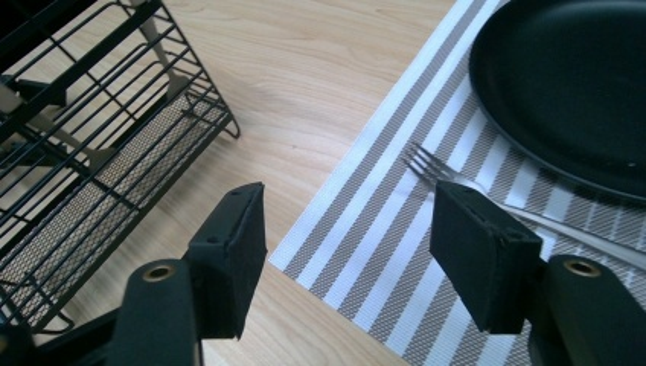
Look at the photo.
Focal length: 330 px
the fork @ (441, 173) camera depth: 23.6 centimeters.
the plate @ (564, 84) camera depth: 24.1 centimeters.
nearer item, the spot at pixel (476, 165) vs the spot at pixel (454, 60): The spot at pixel (476, 165).
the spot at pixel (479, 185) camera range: 22.5 centimeters.
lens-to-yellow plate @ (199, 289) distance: Not in the image.
